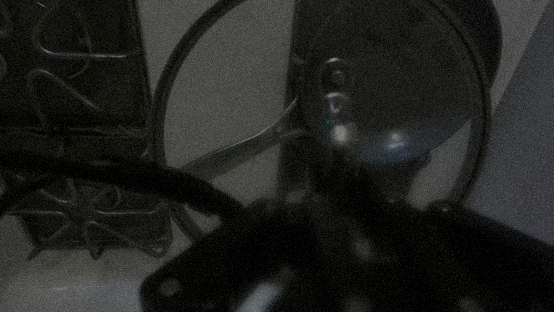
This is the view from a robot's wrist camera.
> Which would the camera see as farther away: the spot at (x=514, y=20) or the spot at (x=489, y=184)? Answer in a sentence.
Between the spot at (x=489, y=184) and the spot at (x=514, y=20), the one that lies farther from the camera is the spot at (x=489, y=184).
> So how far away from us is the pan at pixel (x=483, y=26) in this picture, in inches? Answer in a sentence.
Relative to the camera, the pan at pixel (x=483, y=26) sits at a depth of 14.2 inches.
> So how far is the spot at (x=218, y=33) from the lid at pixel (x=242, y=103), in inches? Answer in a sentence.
The Euclidean distance from the spot at (x=218, y=33) to the lid at pixel (x=242, y=103) measures 3.6 inches.
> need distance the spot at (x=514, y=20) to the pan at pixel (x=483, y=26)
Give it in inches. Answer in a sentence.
The estimated distance from the pan at pixel (x=483, y=26) to the spot at (x=514, y=20) is 2.4 inches.
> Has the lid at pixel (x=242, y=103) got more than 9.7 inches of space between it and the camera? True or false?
true
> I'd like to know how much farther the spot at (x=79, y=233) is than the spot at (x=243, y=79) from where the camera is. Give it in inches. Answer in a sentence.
The distance from the camera to the spot at (x=79, y=233) minus the distance to the spot at (x=243, y=79) comes out to 4.1 inches.
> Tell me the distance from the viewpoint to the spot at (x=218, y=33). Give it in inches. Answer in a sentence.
Relative to the camera, the spot at (x=218, y=33) sits at a depth of 14.3 inches.
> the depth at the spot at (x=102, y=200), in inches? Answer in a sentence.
The depth at the spot at (x=102, y=200) is 17.8 inches.
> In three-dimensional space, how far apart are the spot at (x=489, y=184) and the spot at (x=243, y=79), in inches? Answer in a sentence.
distance from the spot at (x=489, y=184) to the spot at (x=243, y=79) is roughly 17.5 inches
